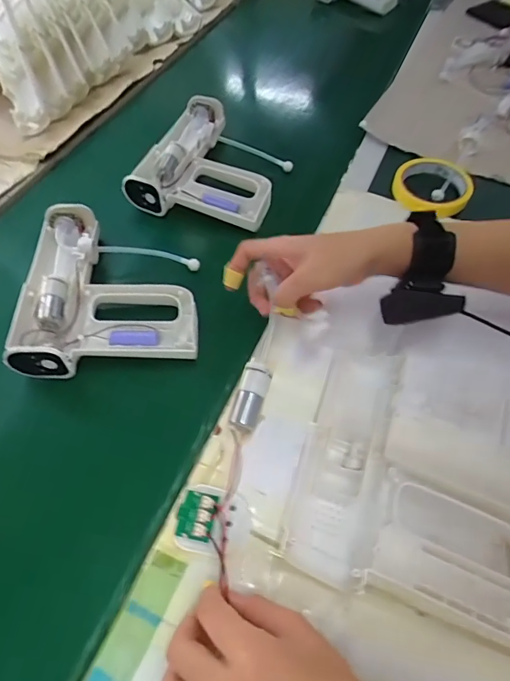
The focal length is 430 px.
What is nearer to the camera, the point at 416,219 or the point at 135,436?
the point at 416,219

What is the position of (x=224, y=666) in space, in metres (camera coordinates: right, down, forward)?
(-0.017, 0.180, 0.239)

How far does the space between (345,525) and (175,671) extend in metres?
0.153

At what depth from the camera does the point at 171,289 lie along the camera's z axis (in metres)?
0.462

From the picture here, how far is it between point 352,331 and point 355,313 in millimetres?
20

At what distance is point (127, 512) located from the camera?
0.719 metres

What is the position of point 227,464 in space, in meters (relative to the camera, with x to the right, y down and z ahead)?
(-0.023, 0.105, 0.364)

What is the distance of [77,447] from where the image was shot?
729mm

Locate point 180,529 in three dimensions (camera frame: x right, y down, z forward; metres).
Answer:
(-0.057, 0.145, 0.330)

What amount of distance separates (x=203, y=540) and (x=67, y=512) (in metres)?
0.463

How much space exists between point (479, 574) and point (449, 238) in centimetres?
25.3

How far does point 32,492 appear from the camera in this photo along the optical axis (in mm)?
682

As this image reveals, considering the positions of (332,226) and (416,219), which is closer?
(416,219)

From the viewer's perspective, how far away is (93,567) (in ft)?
2.172

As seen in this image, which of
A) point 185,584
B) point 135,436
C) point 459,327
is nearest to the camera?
point 185,584

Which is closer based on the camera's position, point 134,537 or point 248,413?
point 248,413

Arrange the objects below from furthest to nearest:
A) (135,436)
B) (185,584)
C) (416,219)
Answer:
(135,436) > (416,219) > (185,584)

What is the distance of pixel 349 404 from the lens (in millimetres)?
385

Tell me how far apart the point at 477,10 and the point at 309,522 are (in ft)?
3.115

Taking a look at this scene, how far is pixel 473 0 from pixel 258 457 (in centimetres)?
93.3

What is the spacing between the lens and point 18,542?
0.643m

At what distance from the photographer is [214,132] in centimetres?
61.0

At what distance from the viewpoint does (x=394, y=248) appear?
369mm
